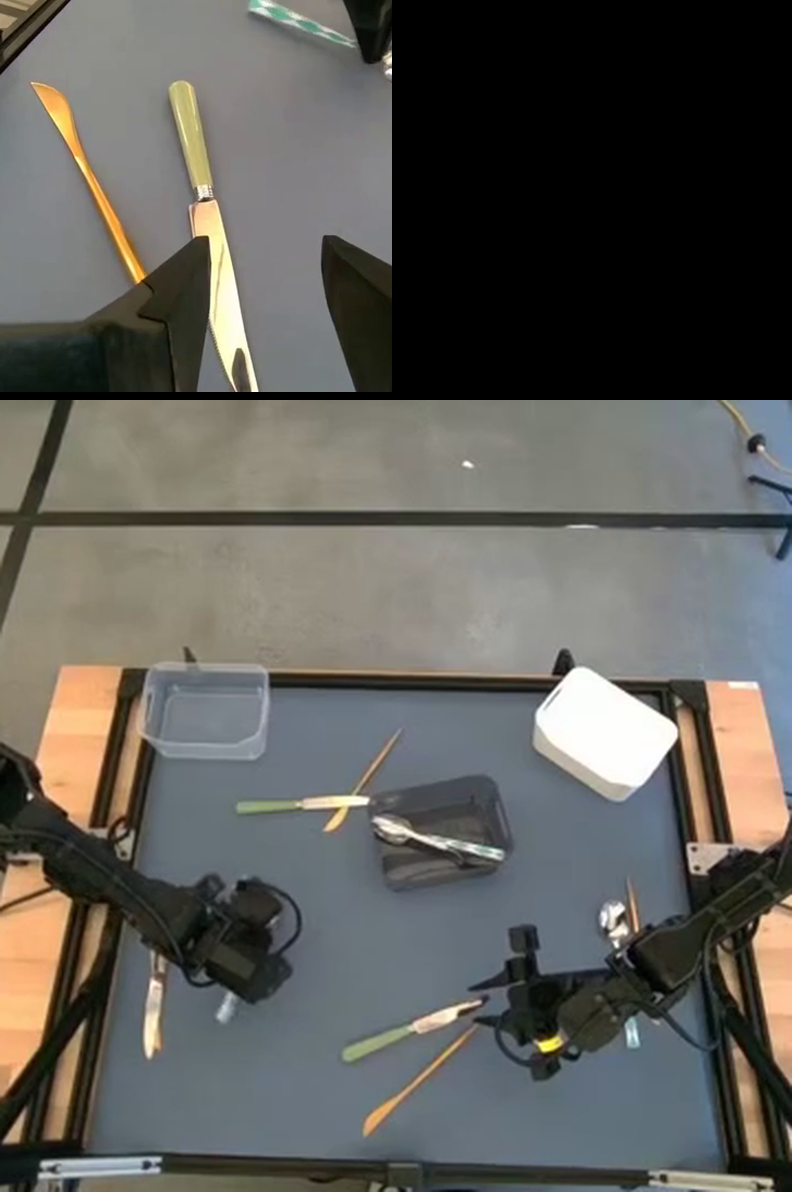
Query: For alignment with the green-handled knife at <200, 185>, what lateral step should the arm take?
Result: left by 3 centimeters
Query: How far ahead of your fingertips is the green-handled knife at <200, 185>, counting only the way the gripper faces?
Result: 12 centimeters
